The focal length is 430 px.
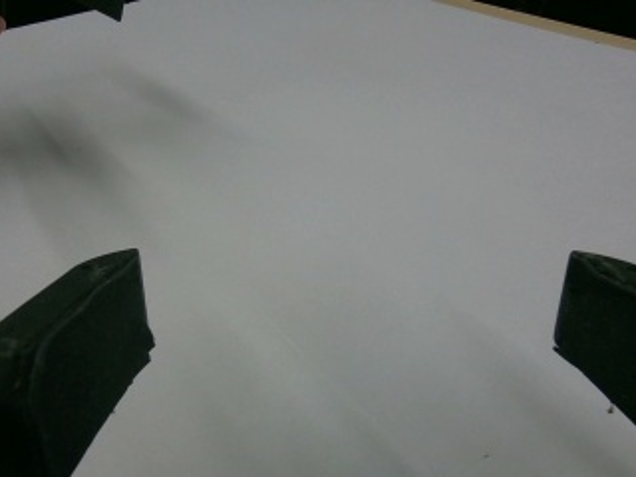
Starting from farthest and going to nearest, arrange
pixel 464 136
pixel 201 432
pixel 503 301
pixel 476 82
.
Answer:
1. pixel 476 82
2. pixel 464 136
3. pixel 503 301
4. pixel 201 432

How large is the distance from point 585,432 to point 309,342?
0.306 feet

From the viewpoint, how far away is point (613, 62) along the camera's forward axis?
33.6 centimetres

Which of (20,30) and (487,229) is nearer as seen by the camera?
(487,229)

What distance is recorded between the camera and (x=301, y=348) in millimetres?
159

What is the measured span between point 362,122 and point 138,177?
141 mm

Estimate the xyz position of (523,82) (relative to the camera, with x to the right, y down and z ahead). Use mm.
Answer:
(150, -114, 316)

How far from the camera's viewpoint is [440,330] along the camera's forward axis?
0.537 feet

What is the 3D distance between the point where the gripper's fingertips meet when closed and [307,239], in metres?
0.089

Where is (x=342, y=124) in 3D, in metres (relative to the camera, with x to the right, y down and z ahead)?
(0.016, -0.073, 0.277)

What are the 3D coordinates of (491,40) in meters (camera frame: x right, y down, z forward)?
(0.152, -0.172, 0.376)

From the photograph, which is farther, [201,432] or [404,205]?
[404,205]

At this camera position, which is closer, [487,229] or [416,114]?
[487,229]

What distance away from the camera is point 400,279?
0.598 feet

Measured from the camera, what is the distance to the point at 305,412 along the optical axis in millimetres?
142

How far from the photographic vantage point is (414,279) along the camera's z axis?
0.598ft

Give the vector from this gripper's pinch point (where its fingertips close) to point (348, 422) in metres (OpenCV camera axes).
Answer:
(0.003, 0.053, 0.027)

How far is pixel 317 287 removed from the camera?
0.180 metres

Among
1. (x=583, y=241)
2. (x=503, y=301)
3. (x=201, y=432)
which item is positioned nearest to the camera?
(x=201, y=432)

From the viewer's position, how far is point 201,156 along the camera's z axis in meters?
0.254

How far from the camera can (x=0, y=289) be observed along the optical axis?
182 mm

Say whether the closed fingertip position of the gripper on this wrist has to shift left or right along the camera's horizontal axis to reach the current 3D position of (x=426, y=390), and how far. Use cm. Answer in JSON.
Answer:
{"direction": "right", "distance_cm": 3.0}

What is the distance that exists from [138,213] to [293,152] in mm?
93

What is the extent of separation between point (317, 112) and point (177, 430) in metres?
0.214

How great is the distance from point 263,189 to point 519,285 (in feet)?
0.428

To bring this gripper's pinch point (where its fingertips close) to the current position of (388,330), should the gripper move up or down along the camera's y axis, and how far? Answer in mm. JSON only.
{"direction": "down", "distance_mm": 29}

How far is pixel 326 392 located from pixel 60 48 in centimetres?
39.9
